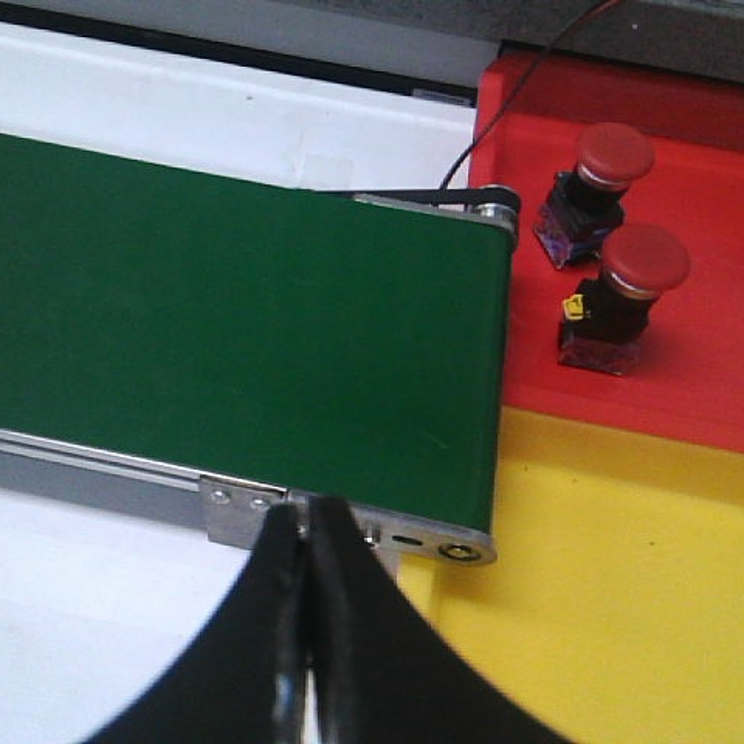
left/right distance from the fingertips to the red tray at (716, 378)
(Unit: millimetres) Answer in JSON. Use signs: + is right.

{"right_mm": 211}

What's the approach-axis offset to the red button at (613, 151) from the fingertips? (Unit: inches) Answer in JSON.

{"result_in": 11.4}

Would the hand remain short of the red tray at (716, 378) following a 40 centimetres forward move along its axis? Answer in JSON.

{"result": false}

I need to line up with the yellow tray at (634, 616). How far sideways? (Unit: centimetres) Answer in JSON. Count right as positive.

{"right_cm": 14.0}

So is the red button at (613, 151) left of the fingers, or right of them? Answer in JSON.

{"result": "right"}

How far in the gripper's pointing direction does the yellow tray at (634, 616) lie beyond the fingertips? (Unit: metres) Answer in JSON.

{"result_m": 0.175}

